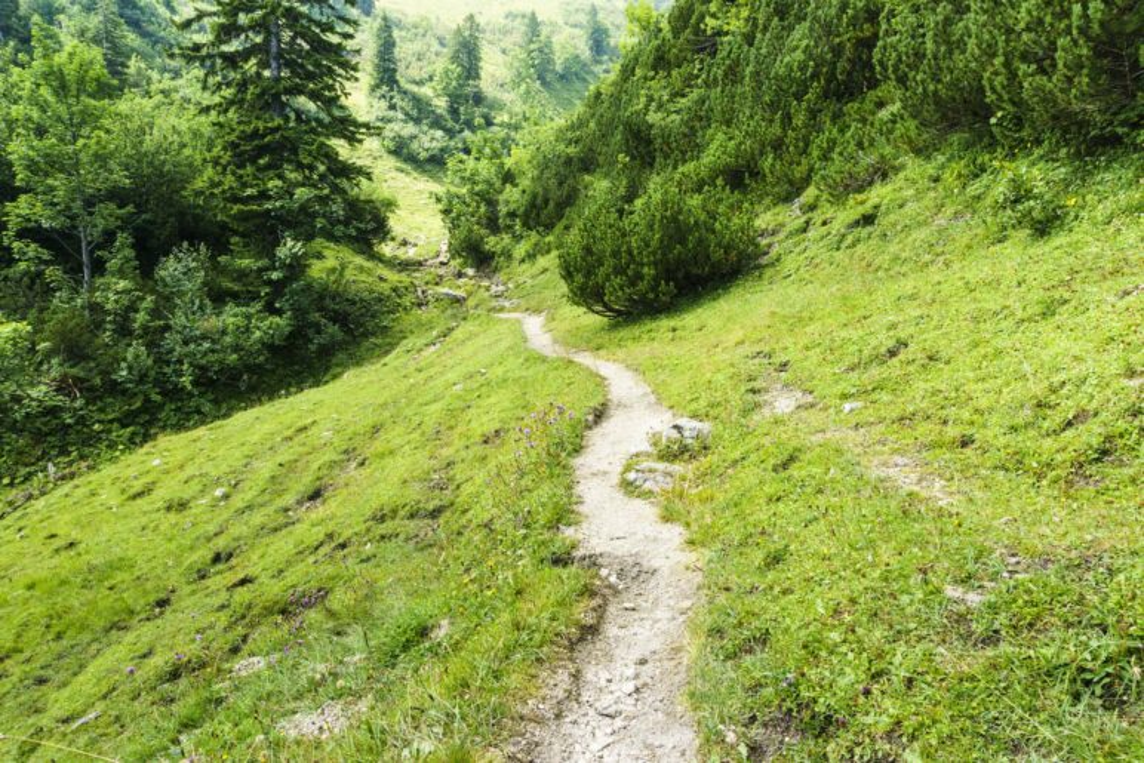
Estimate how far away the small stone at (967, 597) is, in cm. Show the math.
Opposite edges: (944, 589), (984, 600)
Physical size ≈ 35.1 cm
Size in the image = √((984 − 944)² + (600 − 589)²) = 41 px
Focal length ≈ 550 px
Distance from the camera = focal length × physical size ÷ size in the image = 550 × 35.1 ÷ 41 = 470.9 cm
